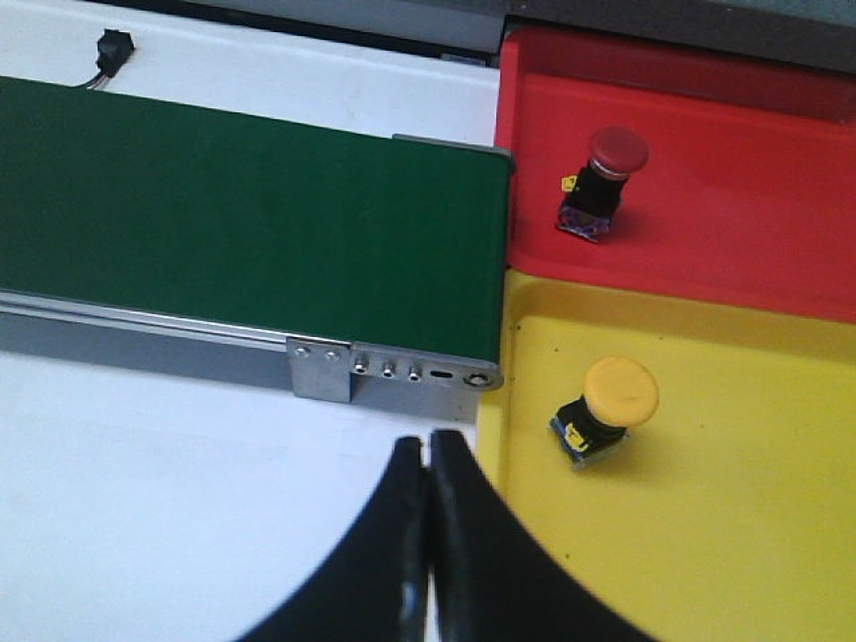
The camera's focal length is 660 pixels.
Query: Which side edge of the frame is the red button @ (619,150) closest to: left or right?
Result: right
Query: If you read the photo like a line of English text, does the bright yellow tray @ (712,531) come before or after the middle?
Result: after
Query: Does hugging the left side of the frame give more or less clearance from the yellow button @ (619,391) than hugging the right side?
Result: more
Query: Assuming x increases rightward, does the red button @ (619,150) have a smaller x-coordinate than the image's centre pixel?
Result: no
